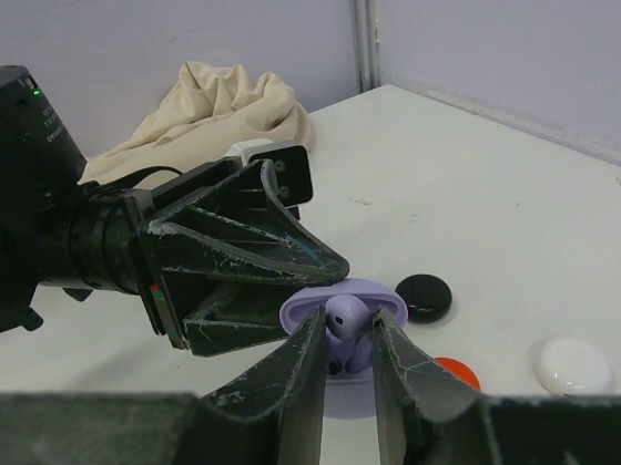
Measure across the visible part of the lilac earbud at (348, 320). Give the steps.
Real size ≈ 1.5 cm
Opposite edges: (347, 295), (350, 338)
Size in pixels = √((350 - 347)² + (338 - 295)²) = 43 px
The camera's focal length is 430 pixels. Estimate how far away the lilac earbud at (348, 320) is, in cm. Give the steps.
Depth = focal length · real size / size in pixels = 430 · 1.5 / 43 = 15.0 cm
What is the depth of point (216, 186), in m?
0.209
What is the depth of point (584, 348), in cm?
30.9
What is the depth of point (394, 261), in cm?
42.2
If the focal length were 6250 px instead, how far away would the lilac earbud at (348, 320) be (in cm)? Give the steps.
Depth = focal length · real size / size in pixels = 6250 · 1.5 / 43 = 218.0 cm
